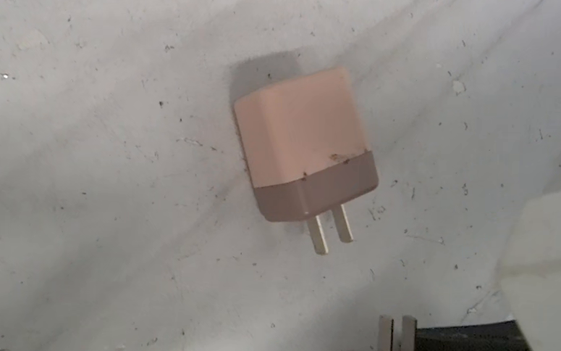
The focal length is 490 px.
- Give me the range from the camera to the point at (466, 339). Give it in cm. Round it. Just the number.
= 21
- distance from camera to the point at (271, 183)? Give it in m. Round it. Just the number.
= 0.18
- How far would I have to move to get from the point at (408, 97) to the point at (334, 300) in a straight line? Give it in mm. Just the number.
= 95
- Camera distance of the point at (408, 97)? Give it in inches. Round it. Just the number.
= 10
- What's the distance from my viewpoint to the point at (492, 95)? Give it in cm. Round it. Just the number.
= 28
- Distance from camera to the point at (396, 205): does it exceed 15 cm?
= yep
